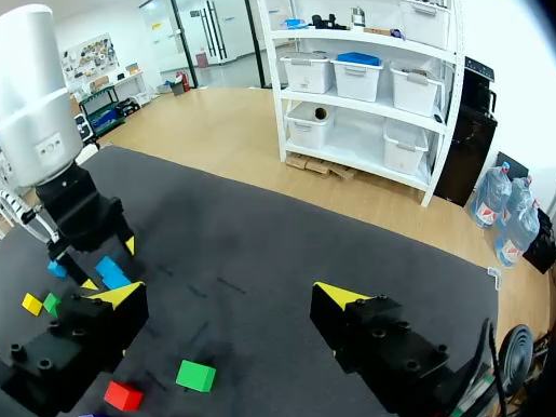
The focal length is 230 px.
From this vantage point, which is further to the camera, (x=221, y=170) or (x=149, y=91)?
(x=149, y=91)

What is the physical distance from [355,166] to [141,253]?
1.34 m

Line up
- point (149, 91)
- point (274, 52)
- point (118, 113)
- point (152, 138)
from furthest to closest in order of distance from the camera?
point (149, 91) → point (118, 113) → point (152, 138) → point (274, 52)

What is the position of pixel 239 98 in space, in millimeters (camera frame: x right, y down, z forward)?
(-491, -1521, 2873)

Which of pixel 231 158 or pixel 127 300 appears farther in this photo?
pixel 231 158

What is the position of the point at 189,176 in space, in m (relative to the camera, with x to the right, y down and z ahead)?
(-0.188, -0.069, 0.461)

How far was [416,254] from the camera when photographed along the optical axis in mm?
291

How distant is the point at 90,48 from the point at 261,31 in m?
2.83

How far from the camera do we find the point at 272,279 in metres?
0.29

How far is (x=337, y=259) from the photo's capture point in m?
0.30

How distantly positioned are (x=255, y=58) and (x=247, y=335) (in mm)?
3557

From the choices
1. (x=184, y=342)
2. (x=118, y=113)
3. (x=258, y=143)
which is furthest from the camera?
(x=118, y=113)

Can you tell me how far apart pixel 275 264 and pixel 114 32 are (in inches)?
179.14

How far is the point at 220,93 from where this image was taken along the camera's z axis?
3.18 meters

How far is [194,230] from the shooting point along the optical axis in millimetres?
352

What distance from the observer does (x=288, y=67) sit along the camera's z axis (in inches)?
46.58

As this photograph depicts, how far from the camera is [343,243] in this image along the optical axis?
12.53 inches

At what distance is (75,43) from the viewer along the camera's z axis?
1755mm

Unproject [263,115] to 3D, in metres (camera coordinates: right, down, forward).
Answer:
(-0.129, -1.034, 2.385)

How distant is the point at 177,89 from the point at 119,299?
4.24 meters

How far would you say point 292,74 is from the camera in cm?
121.1

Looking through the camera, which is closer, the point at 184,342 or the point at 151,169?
the point at 184,342

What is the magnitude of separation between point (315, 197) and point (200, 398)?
131.0 cm
